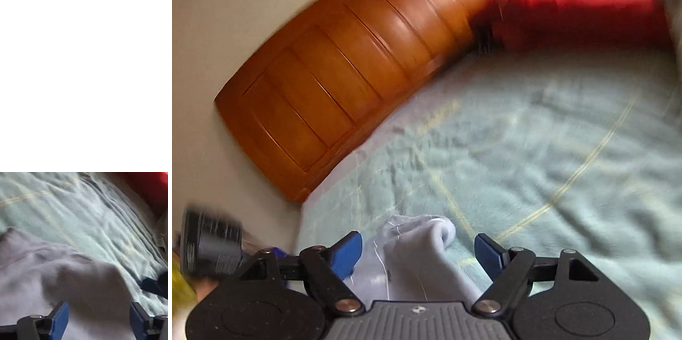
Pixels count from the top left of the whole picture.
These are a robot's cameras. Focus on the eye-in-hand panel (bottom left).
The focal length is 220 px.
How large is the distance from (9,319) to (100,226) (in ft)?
0.844

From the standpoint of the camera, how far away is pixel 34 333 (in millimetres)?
85

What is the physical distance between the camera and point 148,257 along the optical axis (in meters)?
0.445

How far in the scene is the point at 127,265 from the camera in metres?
0.366

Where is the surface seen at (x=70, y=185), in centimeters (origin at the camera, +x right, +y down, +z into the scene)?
(-2.6, -12.7, 38.2)

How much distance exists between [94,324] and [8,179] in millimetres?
218

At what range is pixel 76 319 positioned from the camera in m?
0.187

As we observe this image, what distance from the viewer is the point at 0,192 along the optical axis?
0.248m

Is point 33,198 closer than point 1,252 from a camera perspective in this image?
No

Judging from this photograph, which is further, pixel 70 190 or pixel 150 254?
pixel 150 254

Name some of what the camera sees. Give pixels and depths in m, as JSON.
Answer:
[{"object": "pale lilac garment", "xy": [31, 292], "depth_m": 0.184}]

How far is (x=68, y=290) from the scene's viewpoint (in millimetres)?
199

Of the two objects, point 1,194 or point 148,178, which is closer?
point 1,194

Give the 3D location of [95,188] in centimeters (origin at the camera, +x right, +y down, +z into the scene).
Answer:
(2.3, -14.2, 44.7)

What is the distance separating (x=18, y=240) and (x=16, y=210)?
0.054 meters

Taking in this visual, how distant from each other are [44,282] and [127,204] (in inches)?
15.56

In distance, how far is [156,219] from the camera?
0.623 m

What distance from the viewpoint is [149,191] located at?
0.629 metres
